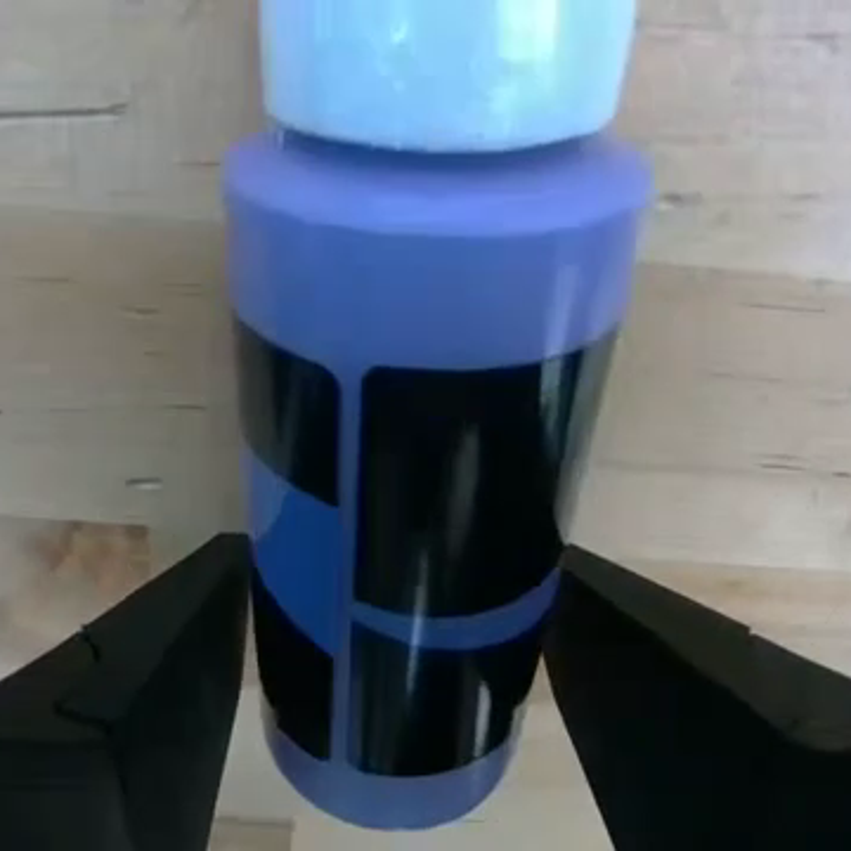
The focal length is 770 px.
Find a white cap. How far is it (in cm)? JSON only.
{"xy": [417, 74], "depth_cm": 5.2}
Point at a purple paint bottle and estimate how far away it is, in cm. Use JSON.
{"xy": [433, 268], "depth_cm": 5.4}
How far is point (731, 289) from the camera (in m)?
0.08
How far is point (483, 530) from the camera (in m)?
0.07
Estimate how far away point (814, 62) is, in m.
0.07
